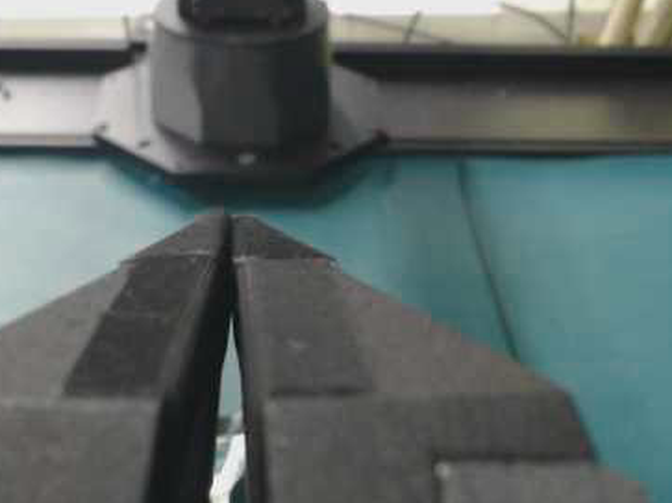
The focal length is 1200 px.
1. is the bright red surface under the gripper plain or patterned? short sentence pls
The surface isn't red; it's teal, and it looks mostly plain with a dark line across it.
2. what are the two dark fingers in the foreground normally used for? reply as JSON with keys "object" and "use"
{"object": "gripper fingers", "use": "grasping and holding objects"}
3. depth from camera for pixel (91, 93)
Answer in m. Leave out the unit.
0.896
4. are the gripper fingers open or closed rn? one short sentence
The gripper fingers are closed, or very nearly so, at the tips.
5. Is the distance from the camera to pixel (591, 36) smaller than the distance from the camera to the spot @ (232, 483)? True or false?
false
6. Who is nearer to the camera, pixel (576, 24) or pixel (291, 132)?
pixel (291, 132)
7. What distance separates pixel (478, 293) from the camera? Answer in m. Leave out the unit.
0.701
